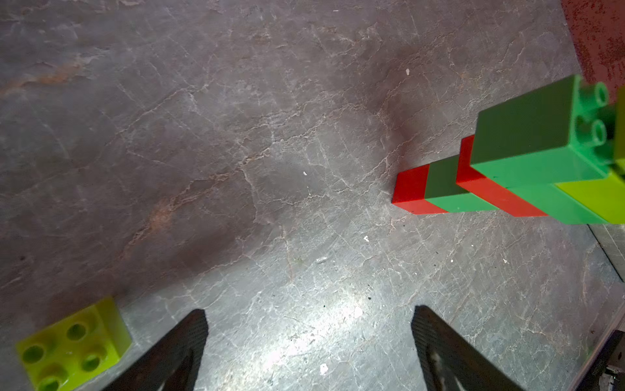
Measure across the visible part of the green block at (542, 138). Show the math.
Real size ~ 4.3 cm
Edge pixels: (537, 89), (547, 183)
Size in the image = sqrt((547 - 537)**2 + (183 - 89)**2) = 95 px
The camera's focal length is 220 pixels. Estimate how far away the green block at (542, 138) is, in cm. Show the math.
Depth = focal length * real size / size in the image = 220 * 4.3 / 95 = 10.0 cm
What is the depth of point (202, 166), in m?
0.158
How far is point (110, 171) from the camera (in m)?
0.139
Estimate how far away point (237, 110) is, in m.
0.172
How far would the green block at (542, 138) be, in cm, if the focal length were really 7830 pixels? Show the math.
Depth = focal length * real size / size in the image = 7830 * 4.3 / 95 = 354.4 cm
